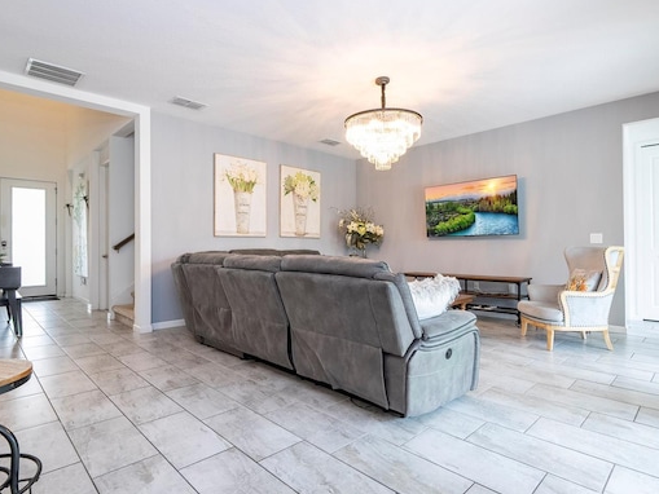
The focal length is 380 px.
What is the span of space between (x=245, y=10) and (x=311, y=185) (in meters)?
3.99

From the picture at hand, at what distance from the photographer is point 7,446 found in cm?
203

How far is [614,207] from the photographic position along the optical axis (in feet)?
15.3

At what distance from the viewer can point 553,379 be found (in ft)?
10.1

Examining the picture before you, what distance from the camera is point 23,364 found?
159 centimetres

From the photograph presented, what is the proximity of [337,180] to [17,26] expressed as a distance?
16.5ft

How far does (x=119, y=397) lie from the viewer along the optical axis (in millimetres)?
2629

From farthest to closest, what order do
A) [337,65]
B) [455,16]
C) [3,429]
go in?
[337,65], [455,16], [3,429]

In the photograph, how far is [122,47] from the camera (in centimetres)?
313

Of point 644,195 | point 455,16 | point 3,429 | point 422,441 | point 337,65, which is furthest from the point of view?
point 644,195

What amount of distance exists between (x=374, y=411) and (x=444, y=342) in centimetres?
64

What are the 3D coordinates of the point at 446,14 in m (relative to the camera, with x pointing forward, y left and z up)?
(2.74, -0.84, 1.68)

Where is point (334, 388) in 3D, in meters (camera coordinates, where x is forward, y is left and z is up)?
(2.74, -0.03, -1.02)

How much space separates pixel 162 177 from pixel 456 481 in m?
4.52

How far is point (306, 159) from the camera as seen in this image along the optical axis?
655 centimetres

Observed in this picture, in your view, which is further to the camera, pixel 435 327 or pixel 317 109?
pixel 317 109

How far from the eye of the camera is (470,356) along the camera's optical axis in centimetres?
267

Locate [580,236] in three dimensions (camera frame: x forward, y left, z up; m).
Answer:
(4.91, -3.17, 0.14)

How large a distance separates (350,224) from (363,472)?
5310mm

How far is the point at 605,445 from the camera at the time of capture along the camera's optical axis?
2.11m

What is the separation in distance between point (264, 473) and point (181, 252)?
3.74 meters

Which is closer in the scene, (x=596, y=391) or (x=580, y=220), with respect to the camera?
(x=596, y=391)

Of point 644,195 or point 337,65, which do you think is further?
point 644,195
